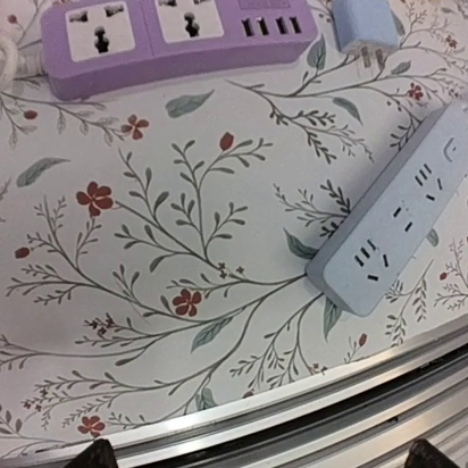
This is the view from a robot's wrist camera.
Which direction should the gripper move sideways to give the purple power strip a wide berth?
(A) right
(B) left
(A) right
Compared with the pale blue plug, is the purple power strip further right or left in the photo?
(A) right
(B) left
(B) left
